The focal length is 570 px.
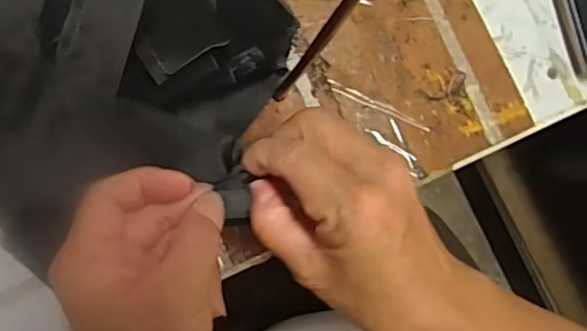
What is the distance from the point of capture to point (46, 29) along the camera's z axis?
33.8 cm

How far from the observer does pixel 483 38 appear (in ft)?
1.369

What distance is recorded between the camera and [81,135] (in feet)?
1.056

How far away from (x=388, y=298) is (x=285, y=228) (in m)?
0.051

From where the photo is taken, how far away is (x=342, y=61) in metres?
0.395

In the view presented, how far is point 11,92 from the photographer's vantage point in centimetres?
32.9

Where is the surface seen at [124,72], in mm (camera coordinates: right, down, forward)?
(-101, -55, 326)

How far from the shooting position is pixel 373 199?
23.5cm

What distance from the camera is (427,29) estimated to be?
407mm

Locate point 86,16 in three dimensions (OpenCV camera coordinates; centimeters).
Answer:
(-13.1, -9.4, 34.0)

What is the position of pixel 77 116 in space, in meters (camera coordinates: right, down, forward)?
(-0.128, -0.029, 0.324)

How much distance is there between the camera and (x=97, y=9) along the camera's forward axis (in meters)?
0.338

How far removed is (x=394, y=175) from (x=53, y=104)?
205 mm

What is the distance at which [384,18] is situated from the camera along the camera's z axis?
0.403 m
